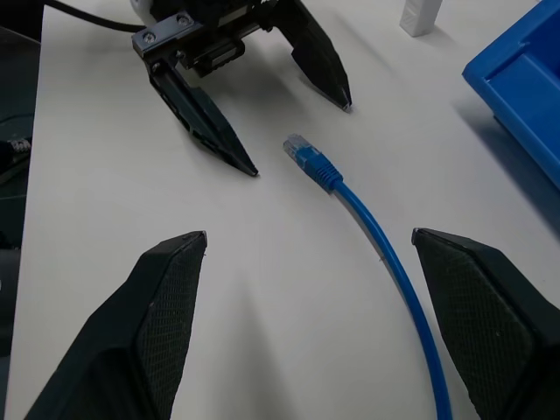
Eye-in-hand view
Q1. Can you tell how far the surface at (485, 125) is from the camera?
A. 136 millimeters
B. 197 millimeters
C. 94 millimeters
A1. B. 197 millimeters

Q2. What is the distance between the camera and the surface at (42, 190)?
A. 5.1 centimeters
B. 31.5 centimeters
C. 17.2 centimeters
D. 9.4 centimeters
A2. C. 17.2 centimeters

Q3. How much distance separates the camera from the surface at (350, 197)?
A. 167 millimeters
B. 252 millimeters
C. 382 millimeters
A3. A. 167 millimeters

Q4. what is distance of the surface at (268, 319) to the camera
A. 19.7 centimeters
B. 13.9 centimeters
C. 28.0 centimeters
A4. B. 13.9 centimeters

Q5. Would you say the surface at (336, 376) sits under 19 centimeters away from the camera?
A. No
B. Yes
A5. B. Yes

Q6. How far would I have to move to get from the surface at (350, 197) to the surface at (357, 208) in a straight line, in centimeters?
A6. 0.7 centimeters

